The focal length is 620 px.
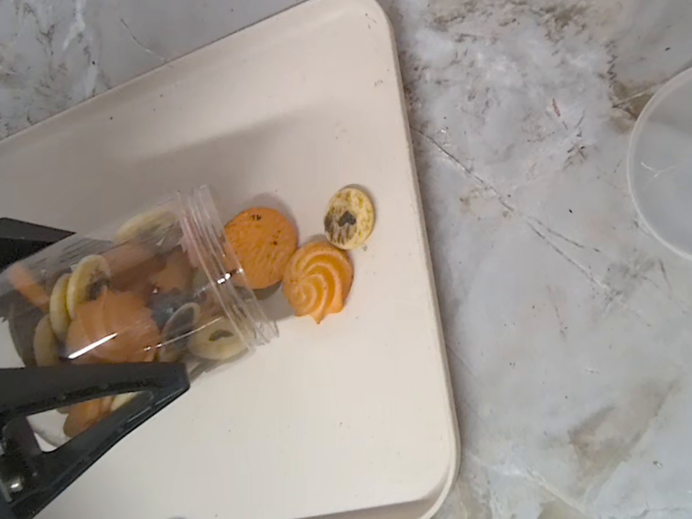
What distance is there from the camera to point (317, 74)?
362mm

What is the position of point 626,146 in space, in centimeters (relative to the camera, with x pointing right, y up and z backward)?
(13.1, 4.9, -26.3)

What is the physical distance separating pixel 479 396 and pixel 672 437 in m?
0.091

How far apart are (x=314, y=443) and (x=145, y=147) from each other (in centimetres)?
21.2

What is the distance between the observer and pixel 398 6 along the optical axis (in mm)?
338

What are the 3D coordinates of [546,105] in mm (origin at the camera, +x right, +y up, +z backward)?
(99, 71, -285)

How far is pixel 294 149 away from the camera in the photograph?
1.205 ft

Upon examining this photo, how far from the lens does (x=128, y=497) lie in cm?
41.9

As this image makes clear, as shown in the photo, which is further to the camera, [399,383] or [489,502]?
[399,383]

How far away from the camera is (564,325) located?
0.275 m

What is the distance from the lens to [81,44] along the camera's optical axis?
1.598 feet

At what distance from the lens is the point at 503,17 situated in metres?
0.302

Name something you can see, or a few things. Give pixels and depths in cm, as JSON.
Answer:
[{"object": "jar", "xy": [203, 235], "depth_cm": 30.6}, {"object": "tray", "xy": [252, 112], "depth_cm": 38.8}, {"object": "cookies", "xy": [318, 279], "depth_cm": 33.5}]

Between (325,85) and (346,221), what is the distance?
0.076m

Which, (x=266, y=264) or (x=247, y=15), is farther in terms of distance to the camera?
(x=247, y=15)

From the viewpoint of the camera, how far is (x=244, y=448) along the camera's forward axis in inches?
14.68

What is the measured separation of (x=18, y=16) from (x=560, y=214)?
453mm

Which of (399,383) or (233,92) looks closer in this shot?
(399,383)
